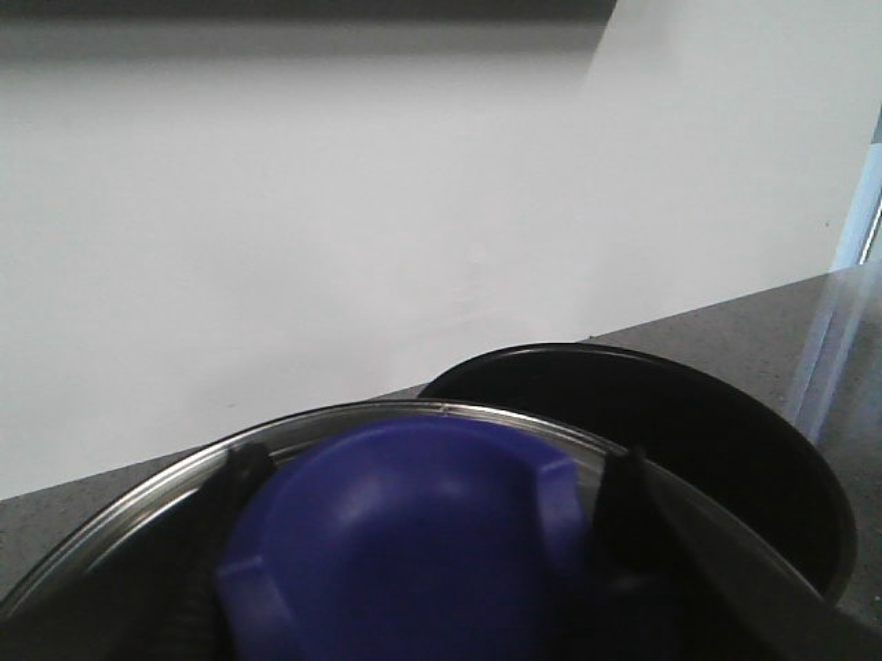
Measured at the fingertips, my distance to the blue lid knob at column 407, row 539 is 2.0 centimetres.
